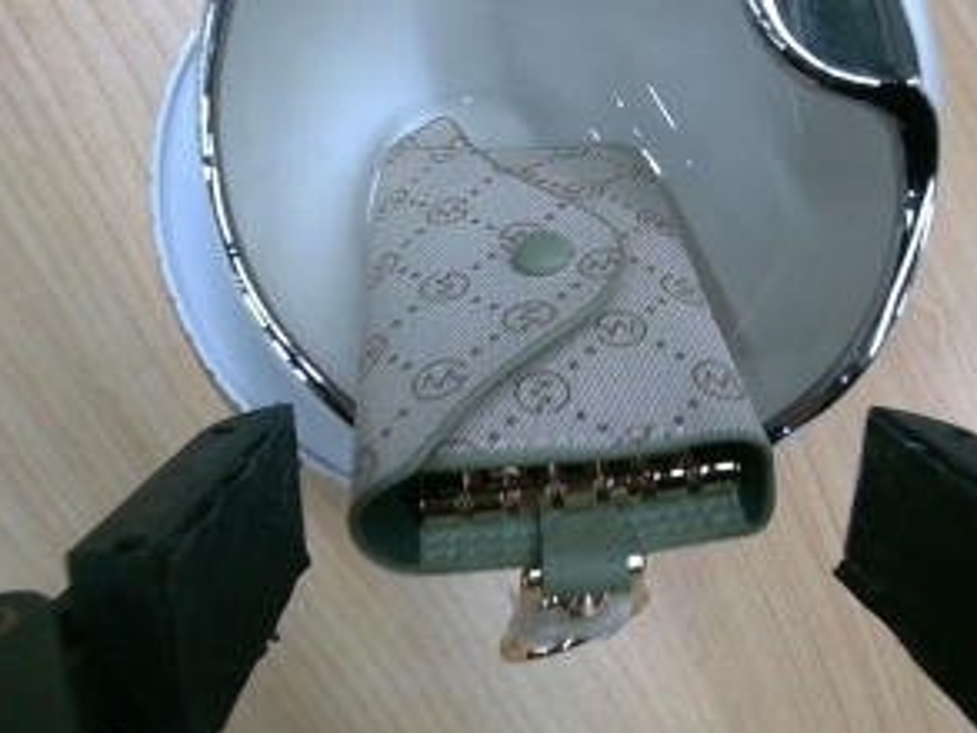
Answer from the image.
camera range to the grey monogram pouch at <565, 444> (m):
0.10
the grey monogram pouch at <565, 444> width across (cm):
6
